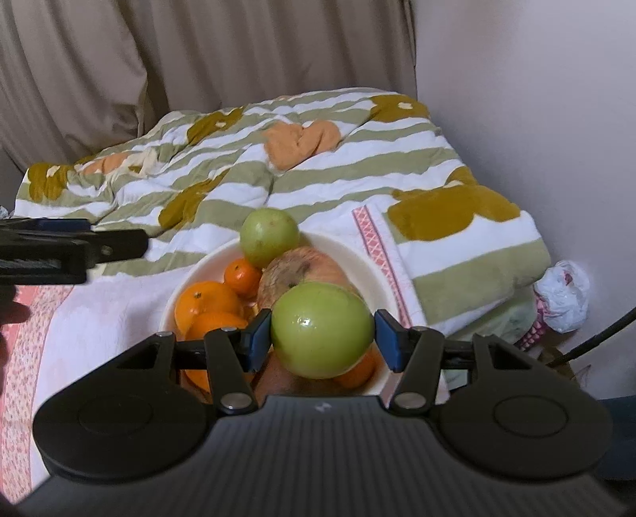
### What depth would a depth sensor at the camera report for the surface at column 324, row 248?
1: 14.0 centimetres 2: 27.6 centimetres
2

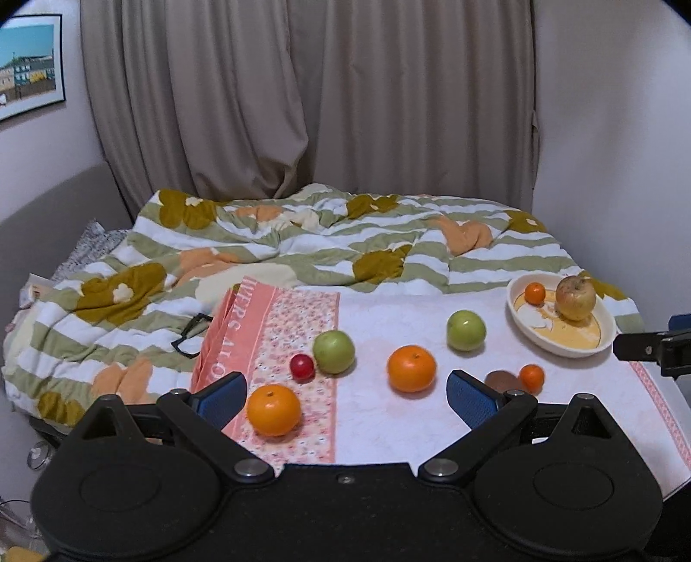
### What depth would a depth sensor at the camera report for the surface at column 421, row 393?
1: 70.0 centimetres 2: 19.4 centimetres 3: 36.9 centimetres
3

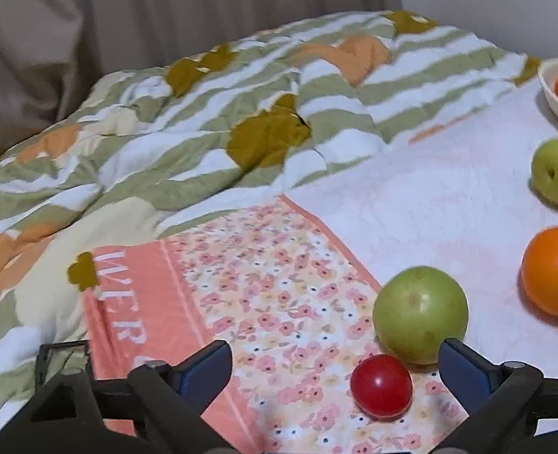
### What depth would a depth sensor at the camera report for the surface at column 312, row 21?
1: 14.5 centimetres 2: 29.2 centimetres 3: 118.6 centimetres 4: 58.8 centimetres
3

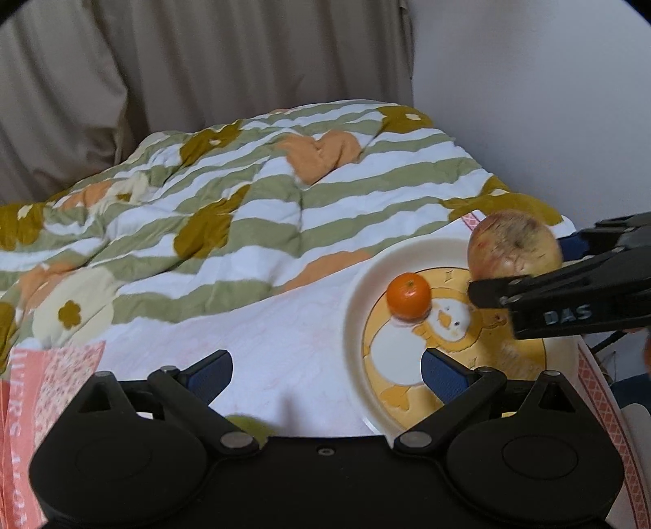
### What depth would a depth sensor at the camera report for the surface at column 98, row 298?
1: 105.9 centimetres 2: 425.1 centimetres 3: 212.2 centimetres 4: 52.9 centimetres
4

